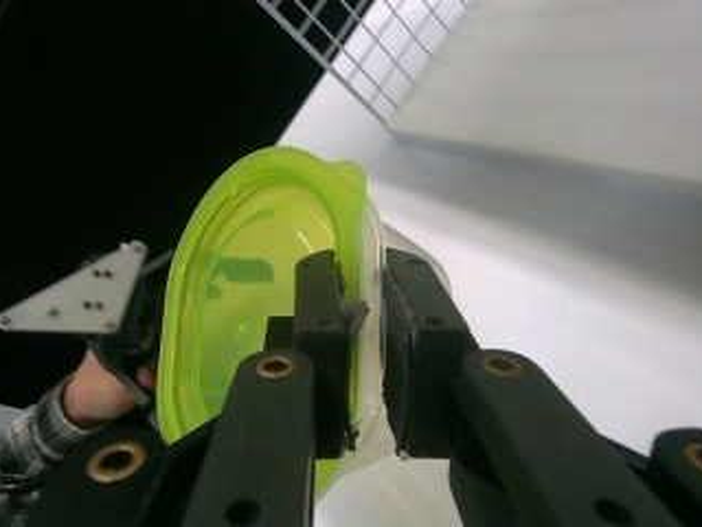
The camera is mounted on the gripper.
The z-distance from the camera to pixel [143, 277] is 32.0 centimeters.
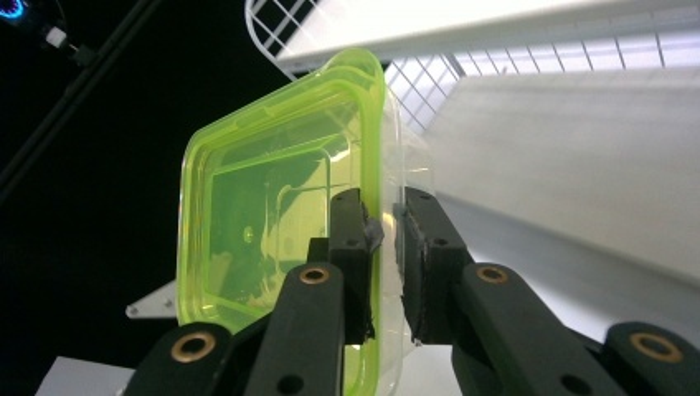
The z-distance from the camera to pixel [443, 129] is 41.1 centimeters.
